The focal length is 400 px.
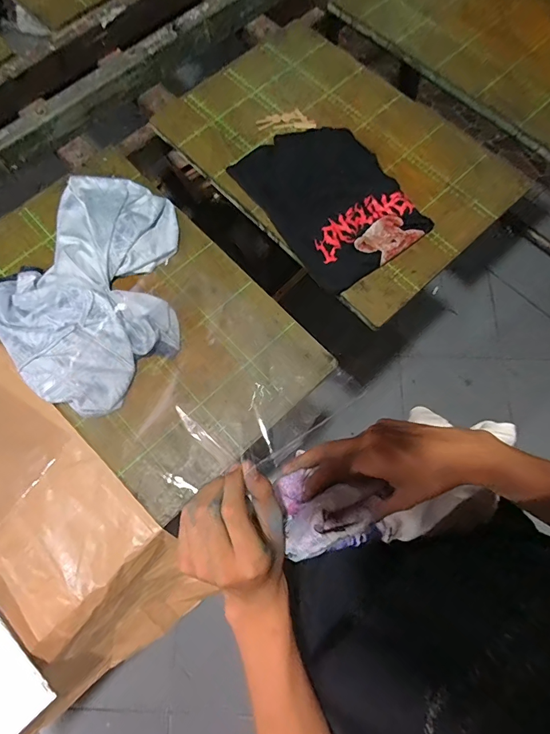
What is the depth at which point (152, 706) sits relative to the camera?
3.926 ft

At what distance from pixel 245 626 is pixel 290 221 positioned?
0.600 metres

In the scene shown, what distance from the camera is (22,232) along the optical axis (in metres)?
0.689

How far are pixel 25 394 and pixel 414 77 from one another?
992 millimetres

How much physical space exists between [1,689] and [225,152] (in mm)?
869

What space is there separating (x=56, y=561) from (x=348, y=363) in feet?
4.243

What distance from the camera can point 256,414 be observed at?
1.979 ft

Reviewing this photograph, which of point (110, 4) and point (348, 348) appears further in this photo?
point (348, 348)

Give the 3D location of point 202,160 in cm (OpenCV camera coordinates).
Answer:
(-13.4, -37.9, 74.5)

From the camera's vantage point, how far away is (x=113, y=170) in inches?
29.02

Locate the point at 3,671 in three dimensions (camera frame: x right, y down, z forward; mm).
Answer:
(-330, 370, 468)

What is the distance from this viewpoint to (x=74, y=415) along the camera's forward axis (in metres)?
0.576

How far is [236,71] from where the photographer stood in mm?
832

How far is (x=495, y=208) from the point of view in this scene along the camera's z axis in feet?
2.330

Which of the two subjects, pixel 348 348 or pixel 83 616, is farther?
pixel 348 348

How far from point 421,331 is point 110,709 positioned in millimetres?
1654

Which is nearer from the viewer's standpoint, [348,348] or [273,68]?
[273,68]

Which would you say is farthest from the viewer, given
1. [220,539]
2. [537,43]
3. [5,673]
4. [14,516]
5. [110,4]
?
[537,43]

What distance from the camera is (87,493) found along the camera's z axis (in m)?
0.552

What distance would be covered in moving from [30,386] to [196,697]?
119.4cm

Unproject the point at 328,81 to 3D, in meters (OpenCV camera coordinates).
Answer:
(0.104, -0.567, 0.821)

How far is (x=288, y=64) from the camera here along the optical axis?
2.742ft

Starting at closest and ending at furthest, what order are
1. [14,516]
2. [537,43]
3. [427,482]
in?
[427,482] → [14,516] → [537,43]
